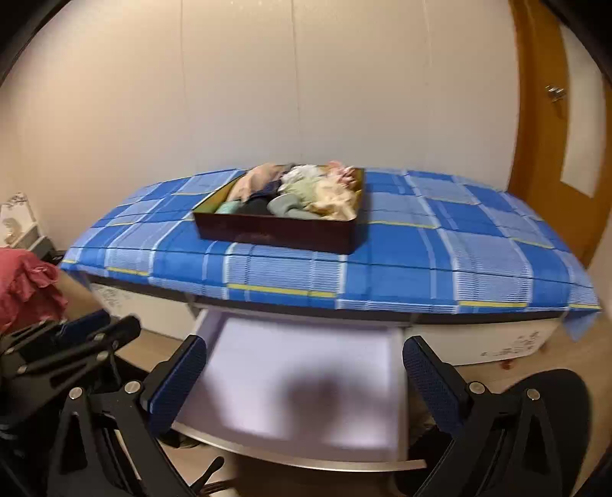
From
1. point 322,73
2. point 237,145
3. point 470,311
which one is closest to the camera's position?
point 470,311

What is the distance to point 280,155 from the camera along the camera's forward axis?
0.65 meters

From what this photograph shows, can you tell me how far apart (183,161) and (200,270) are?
1.946 ft

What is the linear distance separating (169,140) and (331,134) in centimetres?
56.2

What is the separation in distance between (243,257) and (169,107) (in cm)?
68.7

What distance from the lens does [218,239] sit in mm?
353

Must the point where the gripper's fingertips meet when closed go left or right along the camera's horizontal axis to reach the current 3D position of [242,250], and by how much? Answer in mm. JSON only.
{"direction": "left", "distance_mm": 89}

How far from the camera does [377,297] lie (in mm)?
282

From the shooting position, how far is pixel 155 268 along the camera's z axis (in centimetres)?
35.3

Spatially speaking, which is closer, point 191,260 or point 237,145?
point 191,260

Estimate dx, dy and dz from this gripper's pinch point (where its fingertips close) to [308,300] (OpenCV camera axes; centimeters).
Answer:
(0.5, 0.7, 17.0)

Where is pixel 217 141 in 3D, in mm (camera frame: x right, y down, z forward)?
(-277, -401, 643)

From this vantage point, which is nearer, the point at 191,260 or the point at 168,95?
the point at 191,260

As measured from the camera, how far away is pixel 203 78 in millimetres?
499

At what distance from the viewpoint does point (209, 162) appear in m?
0.69

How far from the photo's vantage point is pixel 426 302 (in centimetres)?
27.7

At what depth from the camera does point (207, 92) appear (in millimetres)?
531

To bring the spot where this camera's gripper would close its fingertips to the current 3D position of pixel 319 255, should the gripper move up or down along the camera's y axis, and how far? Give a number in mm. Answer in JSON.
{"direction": "up", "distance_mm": 52}

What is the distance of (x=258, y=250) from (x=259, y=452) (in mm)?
300

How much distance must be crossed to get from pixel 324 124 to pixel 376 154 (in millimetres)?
170

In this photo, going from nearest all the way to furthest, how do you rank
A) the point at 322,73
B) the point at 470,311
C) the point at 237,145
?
the point at 470,311 → the point at 322,73 → the point at 237,145

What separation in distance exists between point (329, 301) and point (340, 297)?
0.02 metres

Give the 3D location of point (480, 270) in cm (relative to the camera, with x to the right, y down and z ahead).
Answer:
(26.4, 0.6, 28.1)

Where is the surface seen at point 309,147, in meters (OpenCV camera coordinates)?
(0.016, -0.345, 0.620)

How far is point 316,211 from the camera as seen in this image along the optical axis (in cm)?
34.5

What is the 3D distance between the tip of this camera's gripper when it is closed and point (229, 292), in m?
0.23

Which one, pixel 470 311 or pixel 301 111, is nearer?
pixel 470 311
